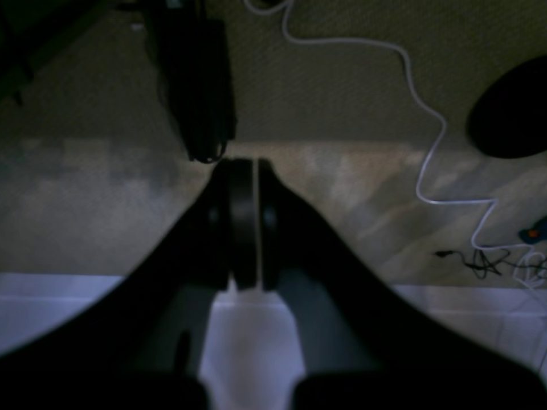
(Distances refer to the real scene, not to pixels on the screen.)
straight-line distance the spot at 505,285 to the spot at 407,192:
0.511 meters
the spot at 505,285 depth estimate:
0.868 meters
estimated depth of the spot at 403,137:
0.514 meters
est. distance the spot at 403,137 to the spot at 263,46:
0.266 meters
